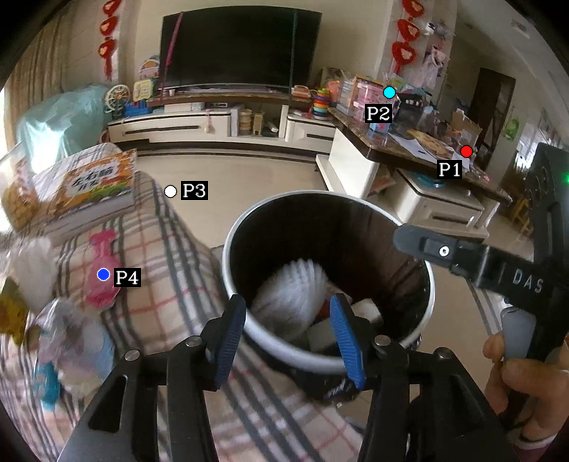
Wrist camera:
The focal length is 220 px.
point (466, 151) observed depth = 109 cm
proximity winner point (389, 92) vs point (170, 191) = point (389, 92)
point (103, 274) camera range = 14 cm
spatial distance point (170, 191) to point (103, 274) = 116 cm
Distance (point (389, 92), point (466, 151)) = 86 cm
